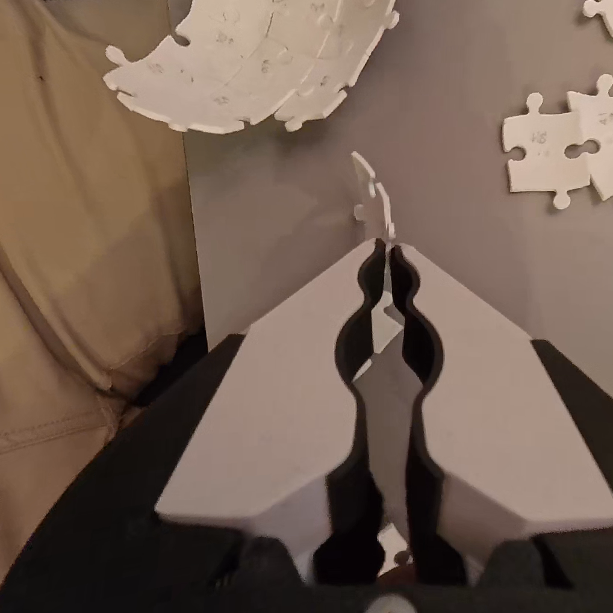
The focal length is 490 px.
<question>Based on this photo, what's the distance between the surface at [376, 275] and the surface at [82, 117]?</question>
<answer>19.7 centimeters</answer>
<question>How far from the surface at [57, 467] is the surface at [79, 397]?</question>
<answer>3.6 centimeters</answer>
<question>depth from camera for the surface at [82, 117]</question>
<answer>25.2 centimeters</answer>
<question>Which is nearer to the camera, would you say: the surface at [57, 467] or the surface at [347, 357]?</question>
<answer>the surface at [347, 357]</answer>
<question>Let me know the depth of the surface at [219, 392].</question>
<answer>8.6 centimeters</answer>
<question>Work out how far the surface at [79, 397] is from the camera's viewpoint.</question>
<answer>27.7 centimeters</answer>
